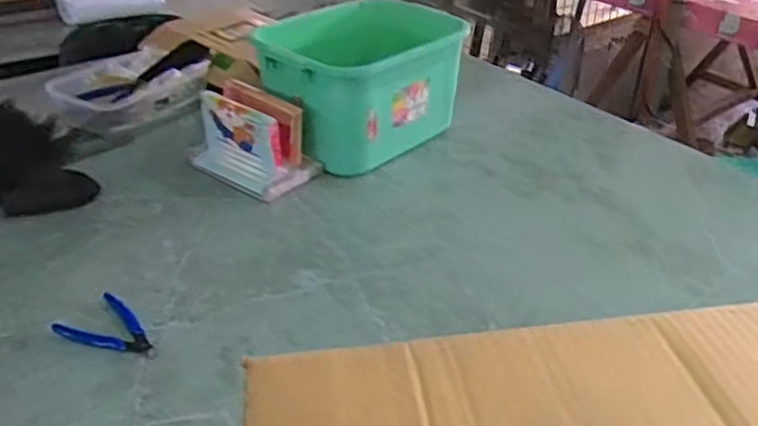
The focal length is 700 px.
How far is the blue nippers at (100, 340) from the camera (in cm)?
78.8
